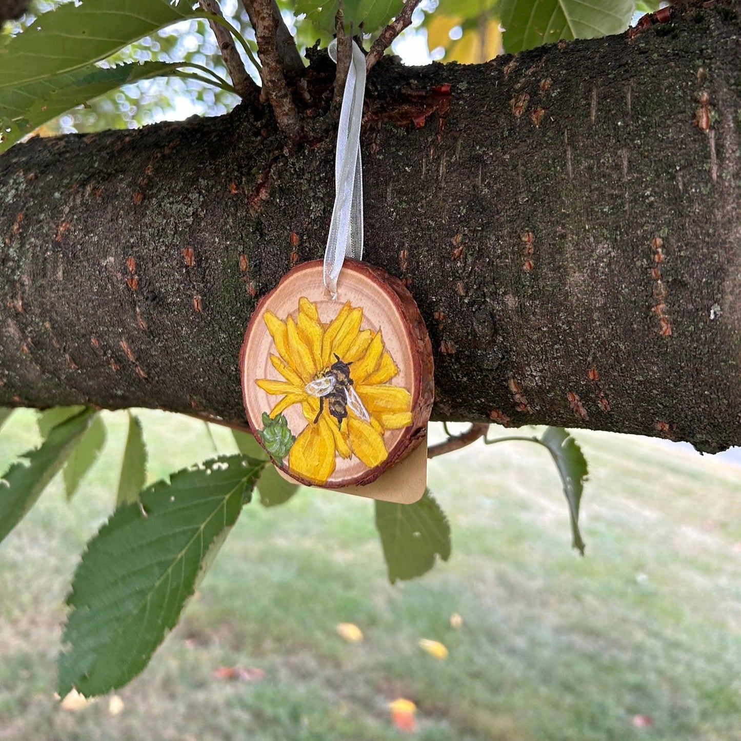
point (259, 381) distance from viewpoint ... 32 centimetres
depth of the green leaf at (147, 571) ... 38 centimetres
closer: the white ribbon or point (108, 325) ... the white ribbon
depth to the wood slice ornament ... 31 centimetres
closest to lens, point (329, 270) or point (145, 503) ... point (329, 270)
the wood slice ornament at (340, 379) to the white ribbon at (346, 175) dist ... 6 centimetres
